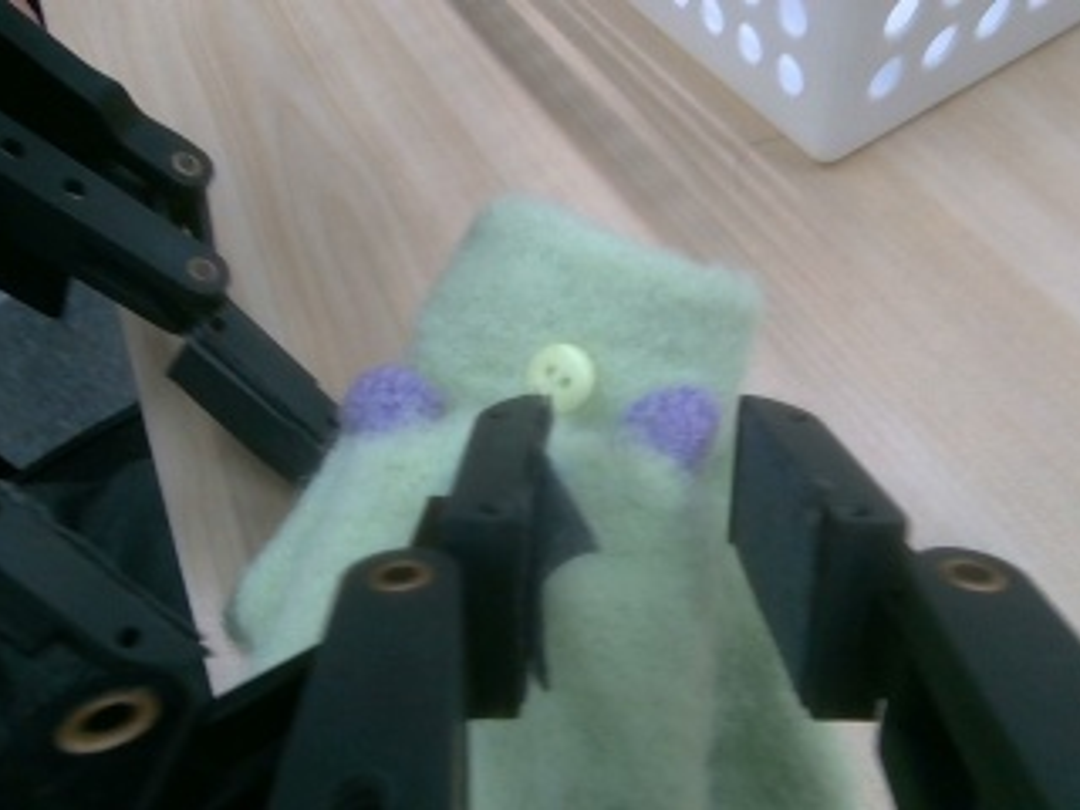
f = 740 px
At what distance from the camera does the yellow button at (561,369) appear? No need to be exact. 10 cm
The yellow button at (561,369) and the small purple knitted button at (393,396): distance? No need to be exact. 2 cm
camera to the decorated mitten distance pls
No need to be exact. 10 cm
